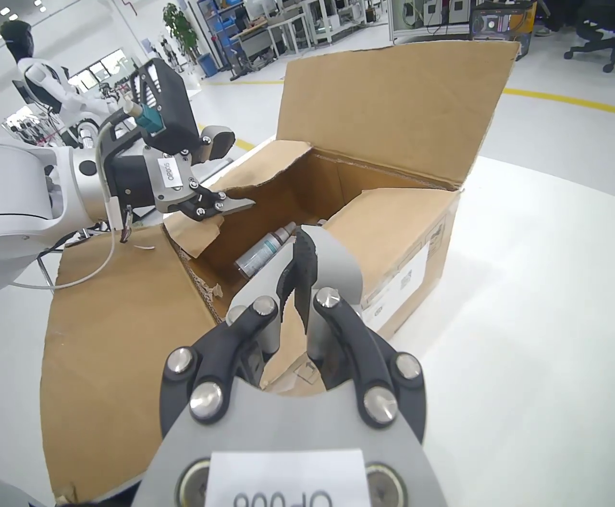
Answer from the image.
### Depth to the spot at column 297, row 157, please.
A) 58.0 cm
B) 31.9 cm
B

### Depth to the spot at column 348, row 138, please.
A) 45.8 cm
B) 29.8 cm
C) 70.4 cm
B

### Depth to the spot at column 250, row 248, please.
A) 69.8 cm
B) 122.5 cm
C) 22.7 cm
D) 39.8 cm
D

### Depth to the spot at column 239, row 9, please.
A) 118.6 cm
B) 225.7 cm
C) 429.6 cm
C

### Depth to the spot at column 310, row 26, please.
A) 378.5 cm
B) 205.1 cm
A

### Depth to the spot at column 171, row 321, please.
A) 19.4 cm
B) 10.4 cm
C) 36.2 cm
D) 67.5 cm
A

